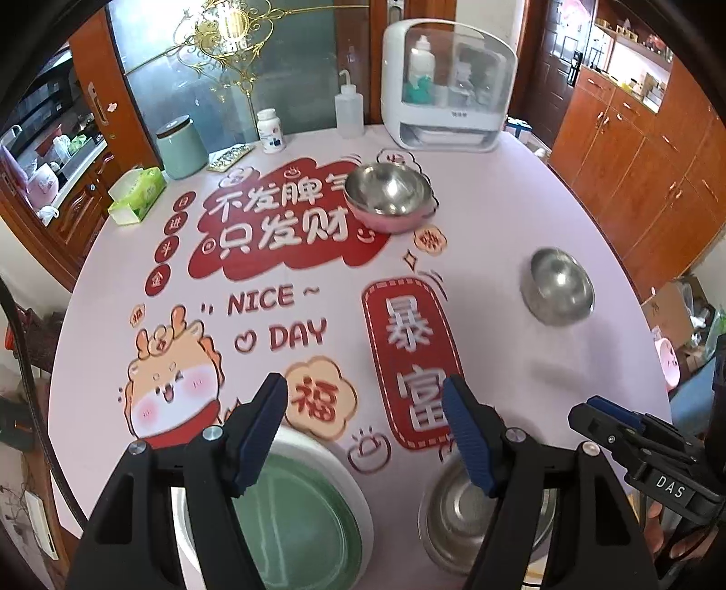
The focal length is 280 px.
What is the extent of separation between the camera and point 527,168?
20.13 inches

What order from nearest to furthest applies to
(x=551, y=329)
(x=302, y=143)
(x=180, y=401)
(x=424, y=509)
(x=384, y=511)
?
(x=424, y=509), (x=384, y=511), (x=180, y=401), (x=551, y=329), (x=302, y=143)

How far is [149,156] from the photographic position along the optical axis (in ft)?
1.70

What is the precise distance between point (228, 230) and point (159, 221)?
0.672ft

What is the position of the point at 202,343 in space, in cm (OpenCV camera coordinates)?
(-20.5, 4.7, 31.8)

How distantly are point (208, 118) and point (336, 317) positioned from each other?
632mm

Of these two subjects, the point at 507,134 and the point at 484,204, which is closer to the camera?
the point at 484,204

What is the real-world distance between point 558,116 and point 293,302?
3029 mm

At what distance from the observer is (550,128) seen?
1.87 m

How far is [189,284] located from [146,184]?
33.6 cm

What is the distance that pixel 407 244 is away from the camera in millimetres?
390

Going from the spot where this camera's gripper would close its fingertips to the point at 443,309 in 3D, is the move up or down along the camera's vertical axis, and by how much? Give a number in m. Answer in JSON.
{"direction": "up", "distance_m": 0.032}

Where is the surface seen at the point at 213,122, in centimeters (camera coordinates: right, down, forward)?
(-37.7, -47.2, 52.2)

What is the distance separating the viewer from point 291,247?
39.1cm

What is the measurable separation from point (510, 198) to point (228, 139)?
686 mm

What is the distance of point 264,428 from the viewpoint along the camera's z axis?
89mm

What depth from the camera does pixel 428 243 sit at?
39.1 cm

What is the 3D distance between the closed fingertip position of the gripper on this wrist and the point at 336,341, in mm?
191

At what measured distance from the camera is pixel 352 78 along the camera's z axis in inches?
19.46

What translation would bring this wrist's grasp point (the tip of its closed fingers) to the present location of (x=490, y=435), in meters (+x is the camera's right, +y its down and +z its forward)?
(0.042, 0.006, -0.055)

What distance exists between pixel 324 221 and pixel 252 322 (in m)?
0.19

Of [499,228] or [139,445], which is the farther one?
[499,228]

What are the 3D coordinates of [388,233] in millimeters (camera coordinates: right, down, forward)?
(40, -110, 401)

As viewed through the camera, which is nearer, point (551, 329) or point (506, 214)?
point (551, 329)

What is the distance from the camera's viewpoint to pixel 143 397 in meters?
0.28

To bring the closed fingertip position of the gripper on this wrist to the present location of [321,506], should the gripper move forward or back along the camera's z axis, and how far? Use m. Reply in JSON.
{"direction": "forward", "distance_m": 0.071}

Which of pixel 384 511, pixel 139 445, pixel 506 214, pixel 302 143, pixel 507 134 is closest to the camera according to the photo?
pixel 139 445
